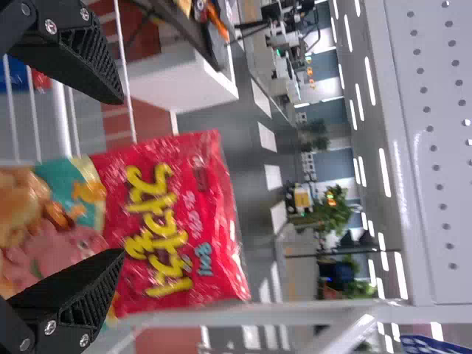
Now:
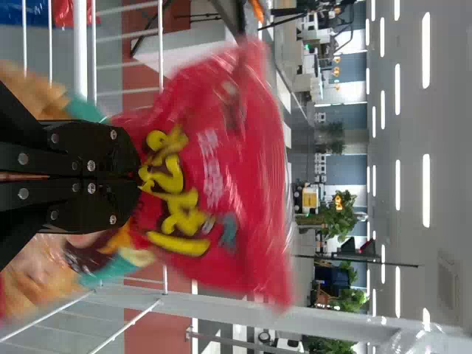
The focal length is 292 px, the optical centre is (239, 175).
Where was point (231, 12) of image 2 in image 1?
[197, 37]
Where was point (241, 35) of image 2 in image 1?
[210, 56]
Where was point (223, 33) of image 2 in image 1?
[193, 54]
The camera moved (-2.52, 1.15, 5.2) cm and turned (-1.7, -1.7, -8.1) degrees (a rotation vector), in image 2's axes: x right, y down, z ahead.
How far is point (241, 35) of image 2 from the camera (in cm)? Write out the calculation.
Match in image 1: (210, 56)
Lens distortion: small
Without the rotation = (210, 56) rotated by (1.7, 1.7, 8.1) degrees = (236, 44)
Shift in y = 44 − 35 = 9 px, too small to triangulate
Depth by eye ≈ 134.1 cm
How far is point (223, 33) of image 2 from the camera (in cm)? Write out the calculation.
Match in image 1: (193, 54)
Lens distortion: small
Without the rotation = (193, 54) rotated by (1.7, 1.7, 8.1) degrees = (220, 39)
Shift in y = 39 − 33 = 6 px, too small to triangulate
Depth by eye ≈ 156.5 cm
